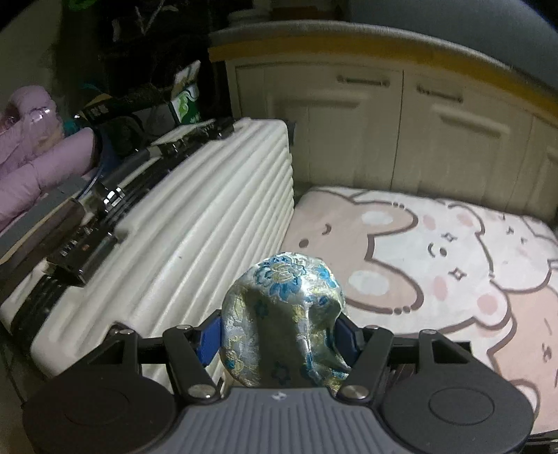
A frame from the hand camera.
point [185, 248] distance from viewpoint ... 18.8 centimeters.
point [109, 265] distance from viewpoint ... 17.1 centimeters.
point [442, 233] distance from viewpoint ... 44.2 centimeters.
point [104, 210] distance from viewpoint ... 21.6 centimeters.
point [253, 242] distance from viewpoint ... 33.1 centimeters.
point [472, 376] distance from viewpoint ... 5.5 centimeters.
